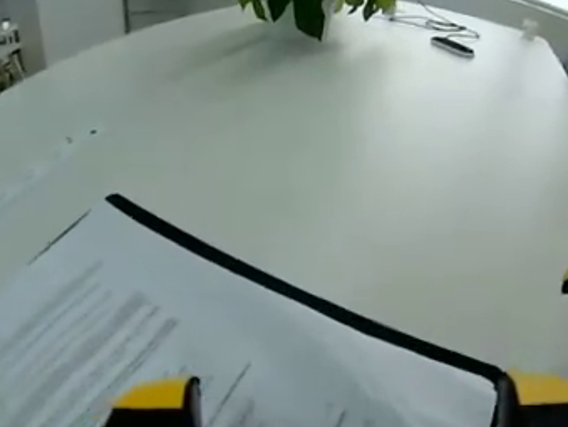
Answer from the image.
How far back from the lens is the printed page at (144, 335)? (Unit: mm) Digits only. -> 176
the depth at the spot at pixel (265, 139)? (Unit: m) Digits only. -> 0.344
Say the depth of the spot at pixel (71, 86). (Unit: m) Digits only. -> 0.554
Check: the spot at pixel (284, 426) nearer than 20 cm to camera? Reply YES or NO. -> YES.
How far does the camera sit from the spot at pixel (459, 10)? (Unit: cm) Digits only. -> 165.2
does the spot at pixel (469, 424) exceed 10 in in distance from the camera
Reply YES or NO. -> NO.
